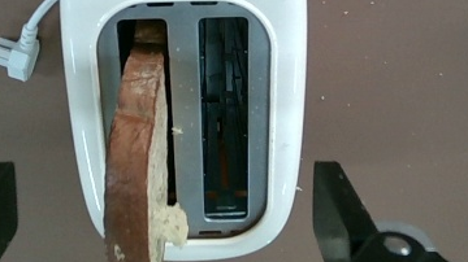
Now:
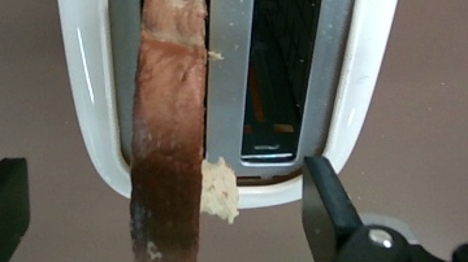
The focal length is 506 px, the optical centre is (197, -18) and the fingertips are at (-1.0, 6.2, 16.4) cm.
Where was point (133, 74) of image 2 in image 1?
[108, 136]
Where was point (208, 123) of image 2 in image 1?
[175, 185]
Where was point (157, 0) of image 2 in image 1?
[126, 89]
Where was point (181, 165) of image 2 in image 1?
[134, 190]
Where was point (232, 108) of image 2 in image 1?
[193, 171]
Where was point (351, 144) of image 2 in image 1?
[289, 203]
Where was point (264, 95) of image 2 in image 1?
[230, 170]
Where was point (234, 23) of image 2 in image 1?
[189, 107]
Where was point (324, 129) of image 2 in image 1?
[264, 188]
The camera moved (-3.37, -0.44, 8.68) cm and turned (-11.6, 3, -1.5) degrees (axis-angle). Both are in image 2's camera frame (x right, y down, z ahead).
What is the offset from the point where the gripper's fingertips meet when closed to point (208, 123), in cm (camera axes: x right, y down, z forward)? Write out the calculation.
Match in image 1: (175, 185)
Lens distortion: small
With the camera's turn undone = (175, 185) rotated by (11.6, -3, 1.5) degrees = (147, 73)
Parallax in x = 147 - 208 = -61 px
Pixels from centre = 147 - 197 = -50 px
Depth = (focal length * move right - pixels from centre * move ahead) / parallax = (506 * (-3.37) - (-50) * 8.68) / (-61) = (-1705.22 - (-434)) / (-61) = -1271.22 / (-61) = 20.8 cm
Right of the camera = (x - centre x) * depth / focal length = (208 - 197) * 20.8 / 506 = 0.5 cm
Down from the camera = (y - centre y) * depth / focal length = (123 - (-18)) * 20.8 / 506 = 5.8 cm
Offset = (right, down, depth) - fingertips = (0.5, 5.8, 20.8) - (-1.0, 6.2, 16.4) = (1.5, -0.4, 4.4) cm
Between the fingers? no
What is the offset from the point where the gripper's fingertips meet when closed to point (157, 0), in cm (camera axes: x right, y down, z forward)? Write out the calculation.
Match in image 1: (126, 89)
Lens distortion: small
With the camera's turn undone = (126, 89) rotated by (11.6, -3, 1.5) degrees = (99, -17)
Parallax in x = 99 - 157 = -58 px
Pixels from centre = 99 - 197 = -98 px
Depth = (focal length * move right - pixels from centre * move ahead) / parallax = (506 * (-3.37) - (-98) * 8.68) / (-58) = (-1705.22 - (-850.64)) / (-58) = -854.58 / (-58) = 14.7 cm
Right of the camera = (x - centre x) * depth / focal length = (157 - 197) * 14.7 / 506 = -1.2 cm
Down from the camera = (y - centre y) * depth / focal length = (0 - (-18)) * 14.7 / 506 = 0.5 cm
Offset = (right, down, depth) - fingertips = (-1.2, 0.5, 14.7) - (-1.0, 6.2, 16.4) = (-0.2, -5.7, -1.7) cm
Between the fingers? no
